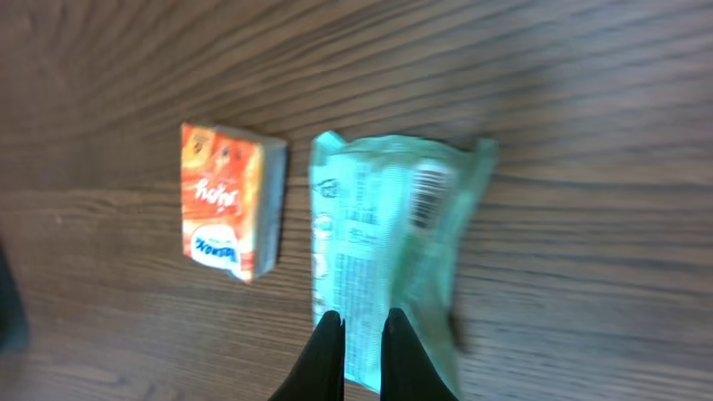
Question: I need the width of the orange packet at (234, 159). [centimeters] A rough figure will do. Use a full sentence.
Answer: The orange packet at (234, 159) has a width of 5 cm.

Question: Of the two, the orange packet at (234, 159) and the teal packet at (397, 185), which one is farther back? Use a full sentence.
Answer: Of the orange packet at (234, 159) and the teal packet at (397, 185), the one farther from the camera is the orange packet.

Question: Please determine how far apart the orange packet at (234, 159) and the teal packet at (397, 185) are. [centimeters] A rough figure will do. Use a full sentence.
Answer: The real-world distance between the orange packet at (234, 159) and the teal packet at (397, 185) is approximately 8 cm.

